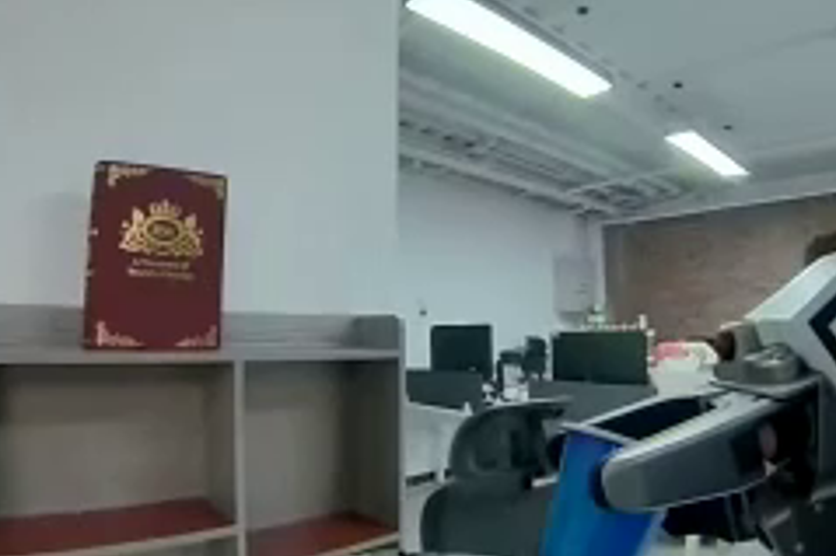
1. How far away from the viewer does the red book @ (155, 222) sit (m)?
I'd say 0.600 m.
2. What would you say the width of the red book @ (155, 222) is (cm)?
15.8 cm
